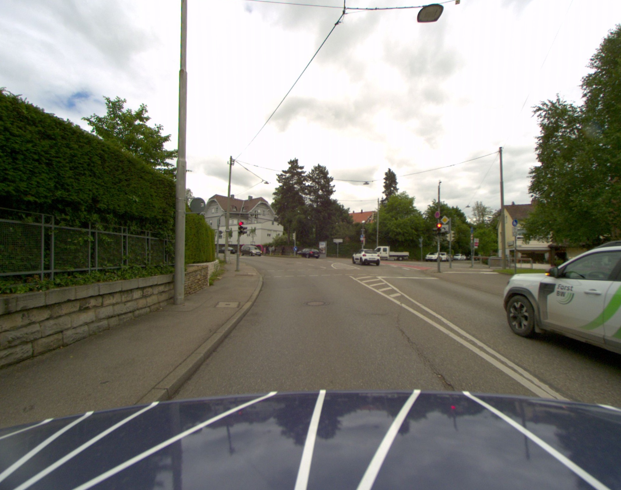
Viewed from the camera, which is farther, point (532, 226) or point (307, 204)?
point (307, 204)

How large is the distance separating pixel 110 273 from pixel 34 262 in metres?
1.37

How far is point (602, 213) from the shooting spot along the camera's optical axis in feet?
31.1

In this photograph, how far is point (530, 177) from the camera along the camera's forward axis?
43.8 ft

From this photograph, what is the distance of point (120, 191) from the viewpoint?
17.7 ft

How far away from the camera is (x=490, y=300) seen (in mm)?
8775

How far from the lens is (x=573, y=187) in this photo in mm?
10726

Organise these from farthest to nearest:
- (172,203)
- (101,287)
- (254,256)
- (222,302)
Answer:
(254,256) > (222,302) > (172,203) > (101,287)

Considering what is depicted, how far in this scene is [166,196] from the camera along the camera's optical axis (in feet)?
23.9

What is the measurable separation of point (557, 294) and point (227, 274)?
1526cm

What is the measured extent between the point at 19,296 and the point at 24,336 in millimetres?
517

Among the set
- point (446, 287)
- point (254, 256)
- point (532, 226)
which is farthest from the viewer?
point (254, 256)

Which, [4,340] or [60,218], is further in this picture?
[60,218]

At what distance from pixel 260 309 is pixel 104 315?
3.77m

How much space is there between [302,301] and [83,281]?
5.54 m

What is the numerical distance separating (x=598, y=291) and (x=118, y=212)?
24.4 feet

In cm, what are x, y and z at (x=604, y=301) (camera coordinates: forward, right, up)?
(314, 352, -68)

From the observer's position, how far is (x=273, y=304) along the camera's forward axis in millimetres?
8745

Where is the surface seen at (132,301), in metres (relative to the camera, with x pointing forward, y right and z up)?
(5.71, -3.51, -1.13)

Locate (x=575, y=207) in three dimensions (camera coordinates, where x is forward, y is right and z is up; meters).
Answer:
(10.30, 10.26, 1.44)

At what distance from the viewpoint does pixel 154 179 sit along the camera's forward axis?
6704mm

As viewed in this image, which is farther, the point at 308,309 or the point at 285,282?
the point at 285,282

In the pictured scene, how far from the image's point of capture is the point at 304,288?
11.7 metres
